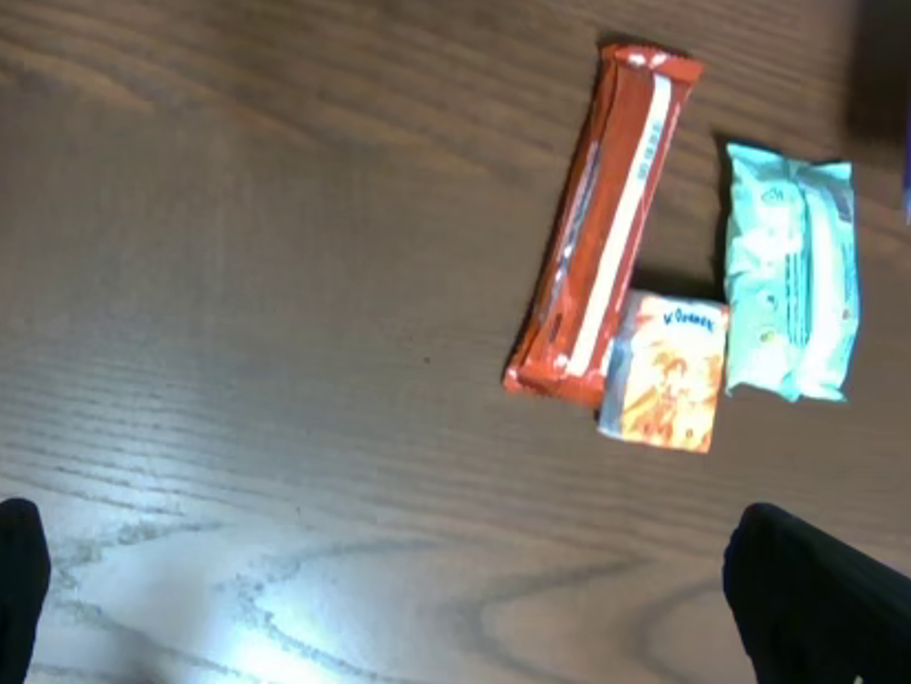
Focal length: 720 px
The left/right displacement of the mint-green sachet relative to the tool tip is 197 mm right.
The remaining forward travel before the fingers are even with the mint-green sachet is 246 mm.
